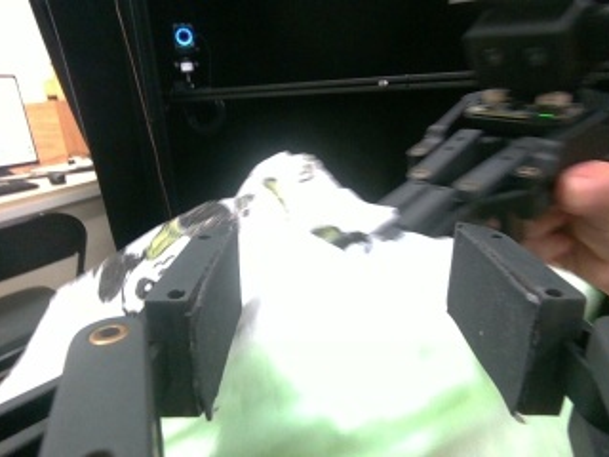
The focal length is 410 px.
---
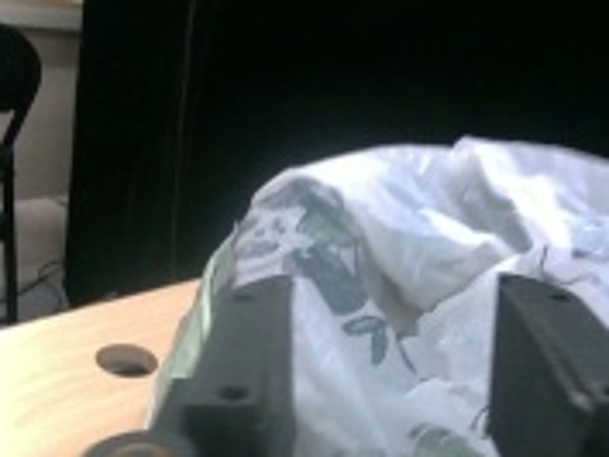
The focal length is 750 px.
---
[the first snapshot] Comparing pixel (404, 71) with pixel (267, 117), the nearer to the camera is pixel (404, 71).
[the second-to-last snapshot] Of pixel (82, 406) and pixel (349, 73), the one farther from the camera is pixel (349, 73).
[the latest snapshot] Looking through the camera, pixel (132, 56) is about 1537mm away.
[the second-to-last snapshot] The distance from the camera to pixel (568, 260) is 240mm.
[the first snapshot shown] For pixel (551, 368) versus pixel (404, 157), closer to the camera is pixel (551, 368).
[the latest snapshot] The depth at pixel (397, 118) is 1456mm.
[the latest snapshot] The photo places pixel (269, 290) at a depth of 116mm.
